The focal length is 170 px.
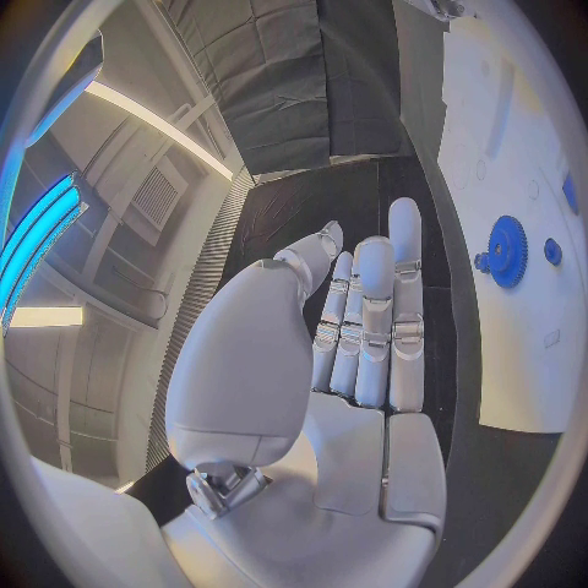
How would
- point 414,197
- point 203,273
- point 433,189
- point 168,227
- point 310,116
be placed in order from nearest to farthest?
1. point 433,189
2. point 414,197
3. point 310,116
4. point 203,273
5. point 168,227

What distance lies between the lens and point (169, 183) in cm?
141.3

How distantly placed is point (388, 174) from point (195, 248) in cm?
164.7

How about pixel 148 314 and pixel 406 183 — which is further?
pixel 148 314

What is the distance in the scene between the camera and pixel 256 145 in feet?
3.462

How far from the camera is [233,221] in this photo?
1313mm

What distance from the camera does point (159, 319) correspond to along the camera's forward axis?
117.9cm

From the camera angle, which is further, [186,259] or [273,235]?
[186,259]

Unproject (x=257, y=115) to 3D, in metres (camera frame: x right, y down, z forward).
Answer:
(-0.273, -1.003, 0.885)

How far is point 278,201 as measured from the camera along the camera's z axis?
1.118 metres

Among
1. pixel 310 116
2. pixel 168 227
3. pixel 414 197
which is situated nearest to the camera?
pixel 414 197

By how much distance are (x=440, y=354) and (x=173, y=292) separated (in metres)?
1.851

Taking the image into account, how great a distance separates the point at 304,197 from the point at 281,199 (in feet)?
0.621

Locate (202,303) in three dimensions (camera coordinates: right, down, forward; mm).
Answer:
(-674, 41, 1082)

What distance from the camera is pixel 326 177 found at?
1.030 metres

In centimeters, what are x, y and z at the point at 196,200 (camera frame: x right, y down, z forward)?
(-128.3, -98.0, 177.5)

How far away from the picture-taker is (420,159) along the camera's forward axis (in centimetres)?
32.7

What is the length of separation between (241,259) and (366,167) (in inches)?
38.35

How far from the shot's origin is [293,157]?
3.648ft

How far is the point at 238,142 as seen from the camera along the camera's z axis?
1.039 m

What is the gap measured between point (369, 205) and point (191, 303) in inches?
51.88

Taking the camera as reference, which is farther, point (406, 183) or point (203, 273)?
point (203, 273)

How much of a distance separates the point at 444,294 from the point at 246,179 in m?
1.801
